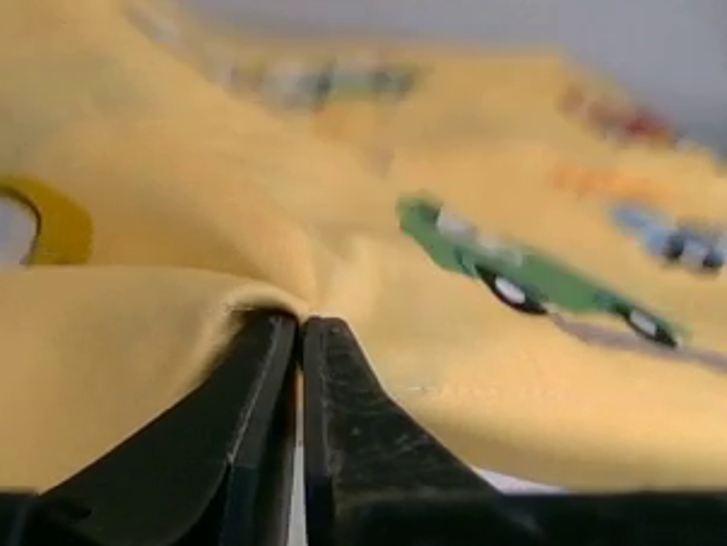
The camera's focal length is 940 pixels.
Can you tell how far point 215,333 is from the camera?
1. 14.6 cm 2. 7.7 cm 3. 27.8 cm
1.

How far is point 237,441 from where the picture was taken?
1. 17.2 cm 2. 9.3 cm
2.

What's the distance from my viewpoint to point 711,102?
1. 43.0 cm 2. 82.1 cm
2.

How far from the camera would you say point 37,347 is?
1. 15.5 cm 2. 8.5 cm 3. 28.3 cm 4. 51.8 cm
1.

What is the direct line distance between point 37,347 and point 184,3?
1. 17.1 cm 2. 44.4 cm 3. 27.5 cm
2.

